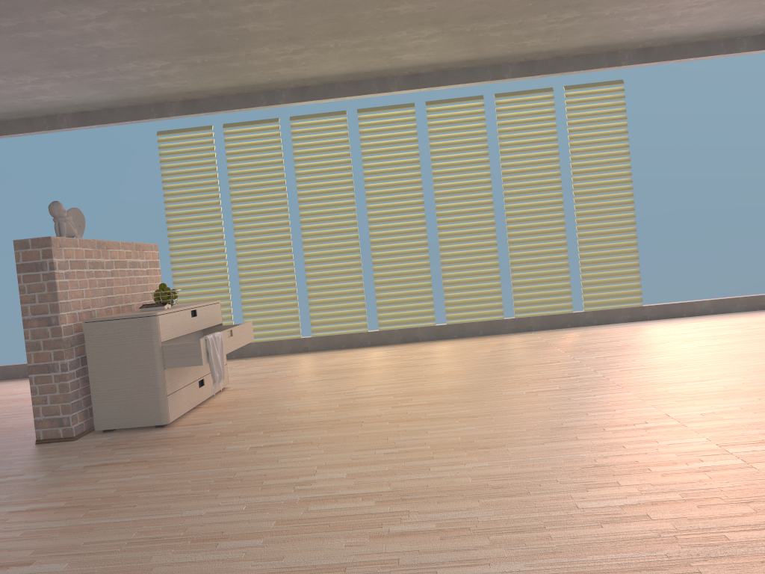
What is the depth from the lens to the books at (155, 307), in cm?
393.5
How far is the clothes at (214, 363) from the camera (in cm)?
374.1
